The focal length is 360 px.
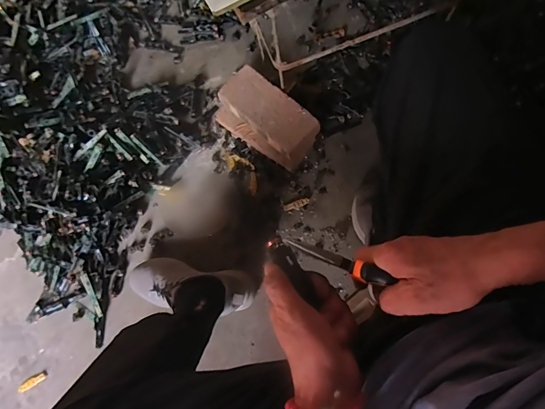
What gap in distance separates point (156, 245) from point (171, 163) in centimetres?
19.2

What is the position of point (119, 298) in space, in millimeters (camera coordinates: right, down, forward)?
(-325, 201, 798)

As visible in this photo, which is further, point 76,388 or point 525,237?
point 76,388

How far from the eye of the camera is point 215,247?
0.821 m

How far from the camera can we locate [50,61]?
35.46 inches

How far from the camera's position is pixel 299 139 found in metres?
0.756

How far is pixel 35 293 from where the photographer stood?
2.653ft

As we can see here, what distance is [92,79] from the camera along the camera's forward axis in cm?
91.2

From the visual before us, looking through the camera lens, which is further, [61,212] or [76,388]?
[61,212]

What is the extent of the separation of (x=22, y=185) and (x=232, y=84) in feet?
1.701

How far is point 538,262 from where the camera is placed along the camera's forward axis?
0.248 m

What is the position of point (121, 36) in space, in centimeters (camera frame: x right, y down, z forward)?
(-36.5, -41.1, 91.3)

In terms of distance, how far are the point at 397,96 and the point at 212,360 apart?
1.937 ft

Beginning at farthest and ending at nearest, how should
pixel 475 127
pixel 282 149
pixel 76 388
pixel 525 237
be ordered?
pixel 282 149 > pixel 76 388 > pixel 475 127 > pixel 525 237

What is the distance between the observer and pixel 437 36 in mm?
415

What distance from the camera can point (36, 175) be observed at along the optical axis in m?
0.859

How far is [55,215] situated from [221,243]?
0.345 m

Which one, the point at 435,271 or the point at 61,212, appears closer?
the point at 435,271

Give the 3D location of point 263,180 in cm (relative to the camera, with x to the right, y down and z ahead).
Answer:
(-1.9, -5.5, 83.0)

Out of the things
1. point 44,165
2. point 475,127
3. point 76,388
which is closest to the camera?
point 475,127

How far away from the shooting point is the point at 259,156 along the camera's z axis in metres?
0.840

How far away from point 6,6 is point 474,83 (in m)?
1.091
